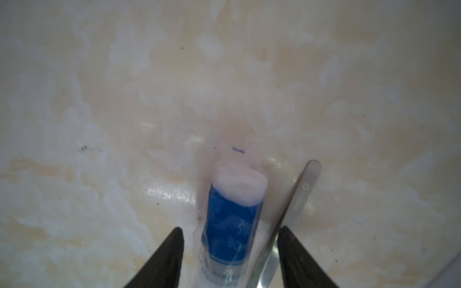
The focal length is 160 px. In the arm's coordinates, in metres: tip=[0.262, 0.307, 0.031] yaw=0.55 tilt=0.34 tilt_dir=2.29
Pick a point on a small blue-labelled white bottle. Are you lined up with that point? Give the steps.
Small blue-labelled white bottle: at (232, 212)
Going straight down, the gripper lands at: (227, 236)
Gap right in the picture ≈ 0.003 m
Gap up in the picture ≈ 0.018 m
Picture right, in the arm's axes = (cos(yaw), sin(yaw)) = (cos(0.55), sin(0.55)) = (0.853, 0.523)
Picture up, in the arm's axes = (-sin(yaw), cos(yaw)) = (-0.523, 0.853)
Move = gap right × picture right + gap up × picture up = 0.003 × (0.853, 0.523) + 0.018 × (-0.523, 0.853) = (-0.007, 0.017) m
Target = tip + move = (0.262, 0.307) + (-0.007, 0.017) = (0.255, 0.324) m
Distance to move = √((-0.007)² + 0.017²) = 0.018 m
Lined up (within 0.02 m)? 0.018 < 0.02, so yes
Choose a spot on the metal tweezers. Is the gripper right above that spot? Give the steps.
Metal tweezers: at (299, 192)
Going straight down, the gripper lands at: (227, 236)
Gap right in the picture ≈ 0.049 m
Gap up in the picture ≈ 0.016 m
Picture right, in the arm's axes = (cos(yaw), sin(yaw)) = (cos(0.55), sin(0.55)) = (0.853, 0.523)
Picture up, in the arm's axes = (-sin(yaw), cos(yaw)) = (-0.523, 0.853)
Move = gap right × picture right + gap up × picture up = 0.049 × (0.853, 0.523) + 0.016 × (-0.523, 0.853) = (0.033, 0.039) m
Target = tip + move = (0.262, 0.307) + (0.033, 0.039) = (0.295, 0.346) m
Distance to move = √(0.033² + 0.039²) = 0.051 m
Lined up (within 0.02 m)? 0.051 ≥ 0.02, so no
